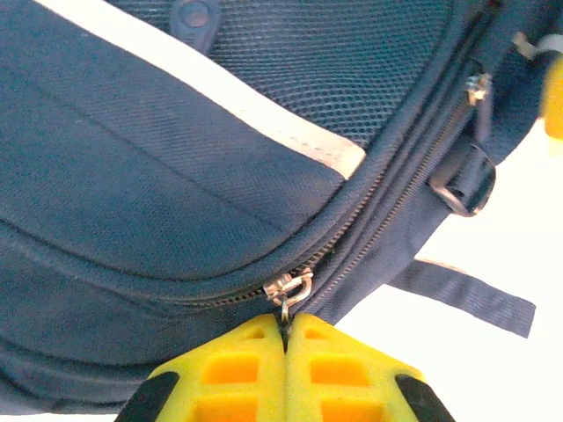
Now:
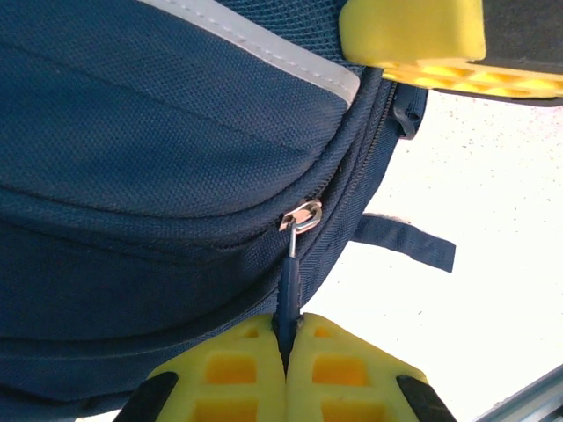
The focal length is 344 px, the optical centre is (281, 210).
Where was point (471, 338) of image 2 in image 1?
out of view
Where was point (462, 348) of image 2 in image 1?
out of view
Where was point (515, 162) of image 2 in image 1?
out of view
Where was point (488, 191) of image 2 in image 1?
out of view
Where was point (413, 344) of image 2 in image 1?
out of view
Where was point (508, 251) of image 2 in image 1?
out of view
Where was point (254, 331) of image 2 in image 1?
on the gripper
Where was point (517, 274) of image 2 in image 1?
out of view
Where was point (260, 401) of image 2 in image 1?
on the gripper
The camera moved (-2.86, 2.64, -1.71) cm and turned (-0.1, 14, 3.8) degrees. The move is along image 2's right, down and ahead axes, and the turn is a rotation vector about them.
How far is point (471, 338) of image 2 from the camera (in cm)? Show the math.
Same point in image 1: out of view, so can't triangulate
Depth ~ 28.6 cm
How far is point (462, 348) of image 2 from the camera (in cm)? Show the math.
Same point in image 1: out of view, so can't triangulate
Depth ~ 28.2 cm
